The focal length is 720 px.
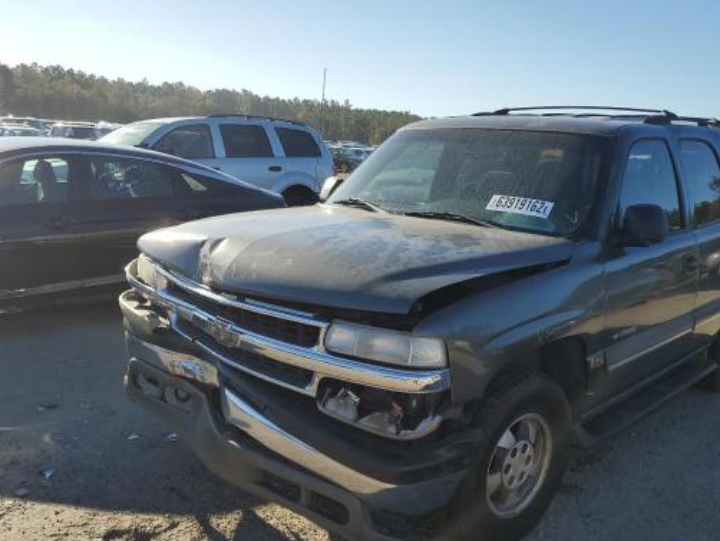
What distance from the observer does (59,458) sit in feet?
12.6

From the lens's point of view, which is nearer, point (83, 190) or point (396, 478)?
point (396, 478)

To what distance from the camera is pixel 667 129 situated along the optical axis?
14.4 feet

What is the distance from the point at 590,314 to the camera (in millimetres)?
3381

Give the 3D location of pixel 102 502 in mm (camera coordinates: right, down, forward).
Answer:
(-1243, 1122, 3439)

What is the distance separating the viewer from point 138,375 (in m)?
3.52

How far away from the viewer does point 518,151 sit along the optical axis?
3931mm

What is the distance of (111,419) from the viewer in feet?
14.3

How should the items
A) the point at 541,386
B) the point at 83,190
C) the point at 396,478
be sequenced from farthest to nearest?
the point at 83,190
the point at 541,386
the point at 396,478

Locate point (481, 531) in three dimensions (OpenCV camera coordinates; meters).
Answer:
(0.51, 1.10, 2.97)

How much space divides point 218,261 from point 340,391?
0.84m

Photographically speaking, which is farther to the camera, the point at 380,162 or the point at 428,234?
the point at 380,162

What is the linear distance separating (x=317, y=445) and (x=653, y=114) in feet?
11.2

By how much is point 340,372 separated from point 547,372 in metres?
1.19

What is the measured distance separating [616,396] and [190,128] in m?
8.60

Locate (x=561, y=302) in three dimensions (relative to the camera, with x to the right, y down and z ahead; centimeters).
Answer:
(90, 14, 317)

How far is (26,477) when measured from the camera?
3647 millimetres

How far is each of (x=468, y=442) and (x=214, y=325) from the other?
1.17 meters

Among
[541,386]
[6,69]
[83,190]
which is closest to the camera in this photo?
[541,386]

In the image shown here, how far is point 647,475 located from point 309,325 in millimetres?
2513

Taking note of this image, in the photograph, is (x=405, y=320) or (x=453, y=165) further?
(x=453, y=165)

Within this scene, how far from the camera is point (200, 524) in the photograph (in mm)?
3294

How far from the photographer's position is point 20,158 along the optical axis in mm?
6019
